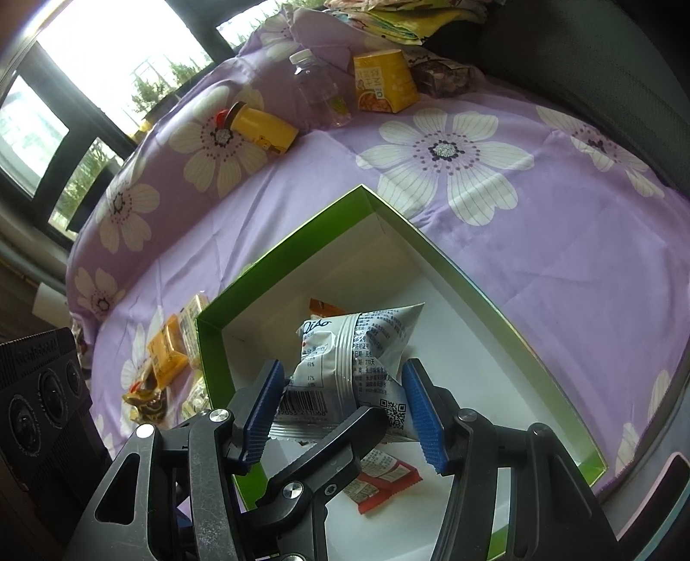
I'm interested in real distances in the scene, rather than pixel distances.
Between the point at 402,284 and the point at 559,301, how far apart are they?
15.2 centimetres

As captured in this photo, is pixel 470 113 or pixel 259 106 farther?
pixel 259 106

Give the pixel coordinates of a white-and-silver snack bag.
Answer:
(357,353)

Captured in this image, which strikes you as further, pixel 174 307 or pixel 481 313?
pixel 174 307

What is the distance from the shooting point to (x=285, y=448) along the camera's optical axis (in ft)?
0.703

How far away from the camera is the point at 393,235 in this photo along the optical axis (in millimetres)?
242

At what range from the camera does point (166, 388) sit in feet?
1.063

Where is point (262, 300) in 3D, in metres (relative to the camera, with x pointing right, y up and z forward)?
(-0.080, -0.005, 0.258)

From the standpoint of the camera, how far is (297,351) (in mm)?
255

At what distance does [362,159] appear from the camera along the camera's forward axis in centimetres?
33.7

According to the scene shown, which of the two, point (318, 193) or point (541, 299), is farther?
point (318, 193)

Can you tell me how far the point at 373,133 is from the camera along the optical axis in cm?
37.2

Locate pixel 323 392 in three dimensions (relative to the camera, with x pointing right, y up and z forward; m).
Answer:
(-0.008, -0.041, 0.108)

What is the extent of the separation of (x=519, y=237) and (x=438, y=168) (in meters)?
0.139

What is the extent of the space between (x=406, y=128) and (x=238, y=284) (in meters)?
0.346

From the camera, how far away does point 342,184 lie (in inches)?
13.13

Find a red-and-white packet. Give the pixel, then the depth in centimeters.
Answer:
[380, 479], 16.0 centimeters

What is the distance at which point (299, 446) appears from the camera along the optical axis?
0.210m

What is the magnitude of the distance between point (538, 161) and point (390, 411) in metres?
0.354
